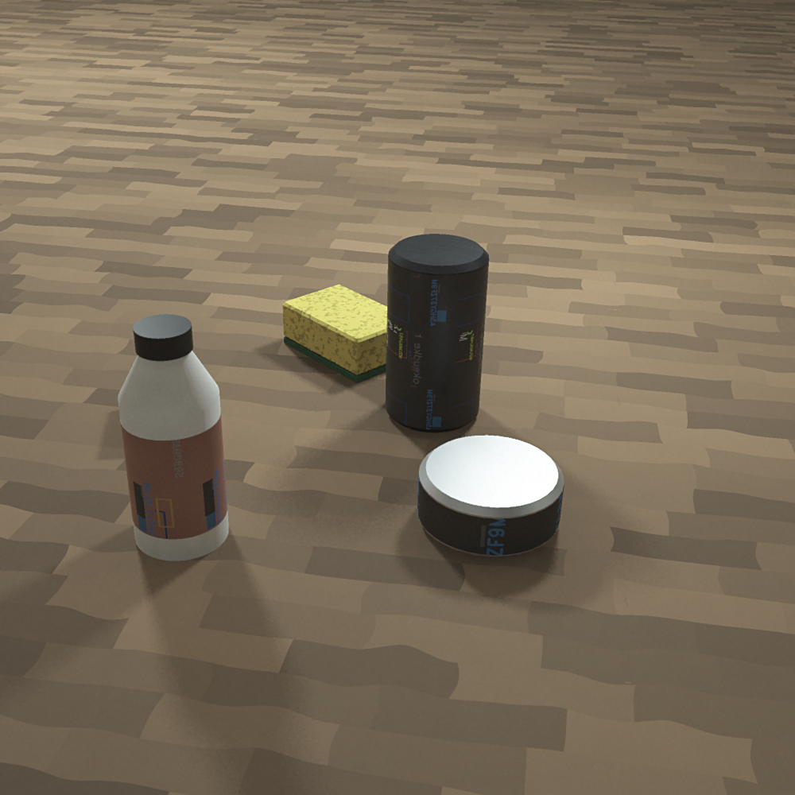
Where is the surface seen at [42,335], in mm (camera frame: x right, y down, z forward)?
(-284, -50, 835)

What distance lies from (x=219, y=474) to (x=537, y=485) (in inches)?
7.09

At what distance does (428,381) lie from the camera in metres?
0.690

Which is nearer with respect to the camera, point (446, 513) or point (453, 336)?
point (446, 513)

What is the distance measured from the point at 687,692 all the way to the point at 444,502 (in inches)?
6.43

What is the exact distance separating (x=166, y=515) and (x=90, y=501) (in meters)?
0.088

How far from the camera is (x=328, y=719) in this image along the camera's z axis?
484 mm

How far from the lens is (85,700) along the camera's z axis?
491mm

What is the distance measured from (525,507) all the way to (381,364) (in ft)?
0.777

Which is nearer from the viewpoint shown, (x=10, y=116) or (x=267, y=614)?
(x=267, y=614)

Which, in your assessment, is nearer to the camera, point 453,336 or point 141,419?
point 141,419

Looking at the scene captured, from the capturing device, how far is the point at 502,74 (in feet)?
5.719

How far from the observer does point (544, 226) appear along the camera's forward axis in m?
1.085

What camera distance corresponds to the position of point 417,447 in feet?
2.284

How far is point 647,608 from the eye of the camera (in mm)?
558

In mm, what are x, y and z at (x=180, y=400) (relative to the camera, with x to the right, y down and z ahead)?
(-113, 1, 543)

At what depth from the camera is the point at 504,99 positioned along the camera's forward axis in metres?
1.582

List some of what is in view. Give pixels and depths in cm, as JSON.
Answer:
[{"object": "sponge", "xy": [339, 331], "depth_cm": 77.1}]
